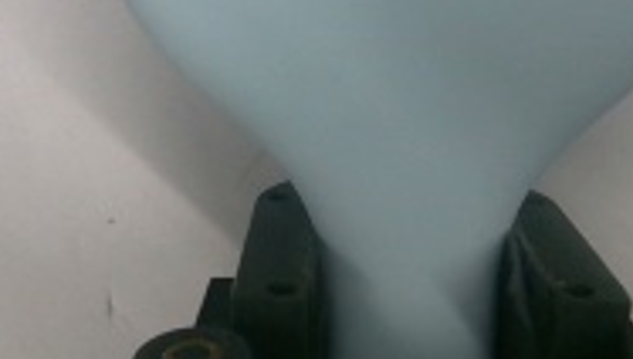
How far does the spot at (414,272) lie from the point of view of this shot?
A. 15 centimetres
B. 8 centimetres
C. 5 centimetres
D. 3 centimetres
B. 8 centimetres
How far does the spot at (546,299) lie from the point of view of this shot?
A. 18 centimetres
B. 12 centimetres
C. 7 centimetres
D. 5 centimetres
C. 7 centimetres
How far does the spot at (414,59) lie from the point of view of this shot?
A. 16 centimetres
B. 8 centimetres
B. 8 centimetres
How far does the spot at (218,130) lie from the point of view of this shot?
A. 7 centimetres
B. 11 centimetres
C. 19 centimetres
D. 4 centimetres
B. 11 centimetres
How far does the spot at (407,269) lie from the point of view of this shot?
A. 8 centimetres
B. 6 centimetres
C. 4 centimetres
A. 8 centimetres
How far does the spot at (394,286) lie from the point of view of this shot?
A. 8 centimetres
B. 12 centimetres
A. 8 centimetres
